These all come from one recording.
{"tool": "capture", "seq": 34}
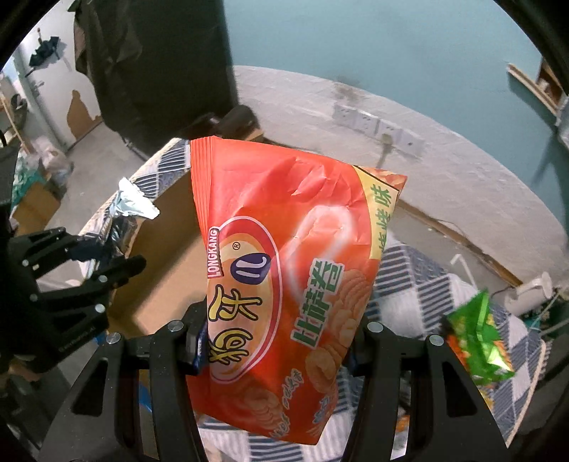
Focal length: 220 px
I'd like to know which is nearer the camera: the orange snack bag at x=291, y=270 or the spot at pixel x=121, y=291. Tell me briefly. the orange snack bag at x=291, y=270
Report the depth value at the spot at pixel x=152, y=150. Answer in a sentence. The depth is 31.1 inches.
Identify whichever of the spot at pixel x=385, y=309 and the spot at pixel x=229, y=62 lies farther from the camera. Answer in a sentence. It's the spot at pixel x=229, y=62.
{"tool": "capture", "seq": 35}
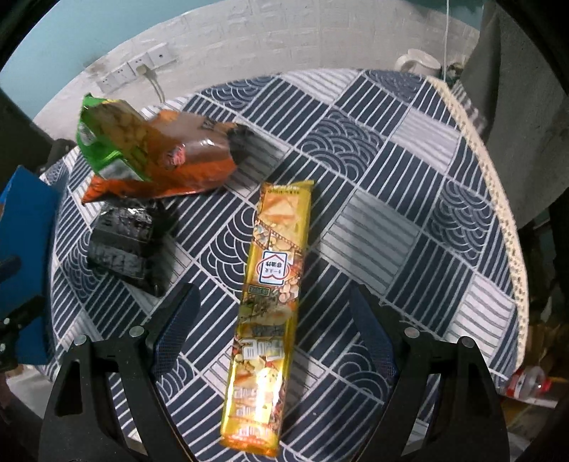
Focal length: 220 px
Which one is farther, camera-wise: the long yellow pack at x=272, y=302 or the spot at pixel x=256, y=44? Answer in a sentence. The spot at pixel x=256, y=44 is further away.
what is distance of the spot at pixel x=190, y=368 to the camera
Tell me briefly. Estimated at 5.9 inches.
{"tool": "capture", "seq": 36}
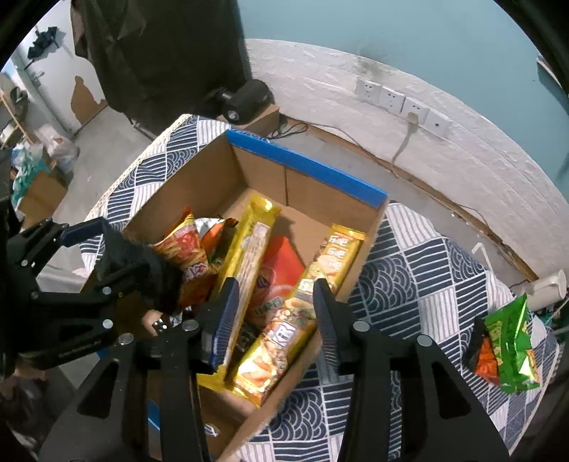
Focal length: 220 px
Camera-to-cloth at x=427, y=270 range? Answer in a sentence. Its depth is about 9.5 inches.
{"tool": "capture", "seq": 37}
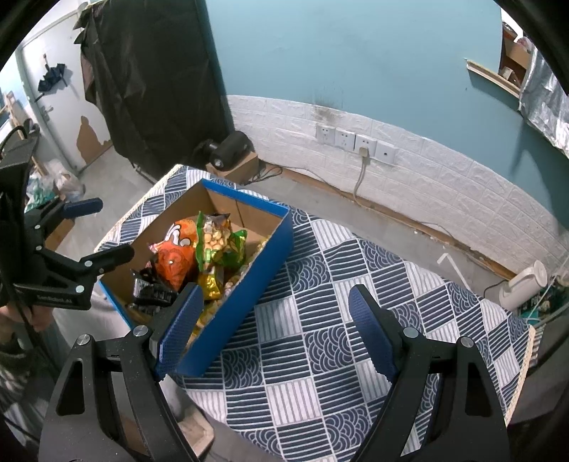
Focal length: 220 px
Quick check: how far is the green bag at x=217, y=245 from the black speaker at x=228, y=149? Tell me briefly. Roughly 32.8 inches in a straight line.
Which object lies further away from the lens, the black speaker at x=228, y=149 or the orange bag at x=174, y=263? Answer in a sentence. The farther one is the black speaker.
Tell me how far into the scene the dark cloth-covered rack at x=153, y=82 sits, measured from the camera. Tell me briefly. About 24.6 inches.
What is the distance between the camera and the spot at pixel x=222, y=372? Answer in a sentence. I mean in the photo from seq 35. I'd estimate 5.8 inches.
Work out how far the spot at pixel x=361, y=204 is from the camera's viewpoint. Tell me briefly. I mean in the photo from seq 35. 7.3 inches from the camera.
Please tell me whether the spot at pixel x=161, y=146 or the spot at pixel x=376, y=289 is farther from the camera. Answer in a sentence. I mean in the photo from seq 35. The spot at pixel x=376, y=289, it's more distant.
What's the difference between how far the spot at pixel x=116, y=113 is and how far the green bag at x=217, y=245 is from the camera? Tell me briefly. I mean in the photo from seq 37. 13.1 inches farther.
